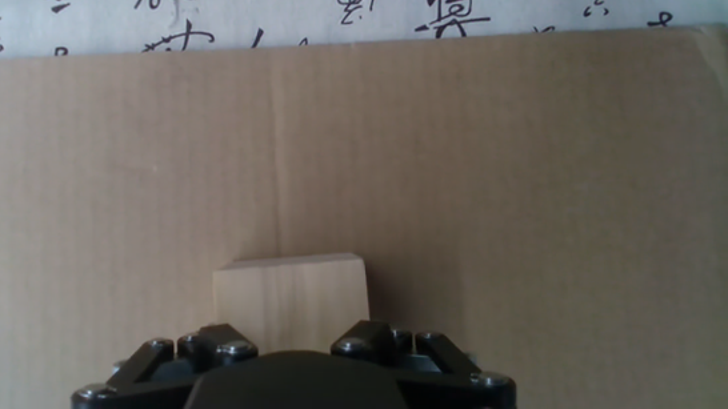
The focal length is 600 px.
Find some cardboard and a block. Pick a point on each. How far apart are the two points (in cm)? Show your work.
Cardboard: at (504, 163), depth ~ 29.2 cm
Block: at (291, 300), depth ~ 22.0 cm
Offset across the image ~ 11.4 cm
Depth offset = 29.2 - 22.0 = 7.2 cm
Distance = sqrt(offset across the image**2 + depth offset**2) = sqrt(11.4**2 + 7.2**2) = 13.5 cm
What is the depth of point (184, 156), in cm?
29.3
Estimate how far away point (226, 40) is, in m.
0.30
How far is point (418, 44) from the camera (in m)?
0.30
